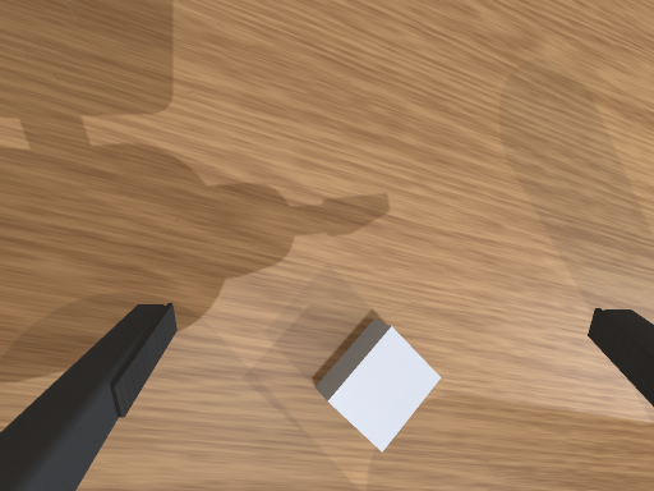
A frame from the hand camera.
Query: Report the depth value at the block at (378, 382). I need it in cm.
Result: 17.4 centimetres
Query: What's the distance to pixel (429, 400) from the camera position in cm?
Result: 20.1 centimetres
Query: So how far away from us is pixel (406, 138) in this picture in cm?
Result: 19.8 centimetres
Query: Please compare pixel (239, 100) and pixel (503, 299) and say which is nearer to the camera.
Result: pixel (239, 100)
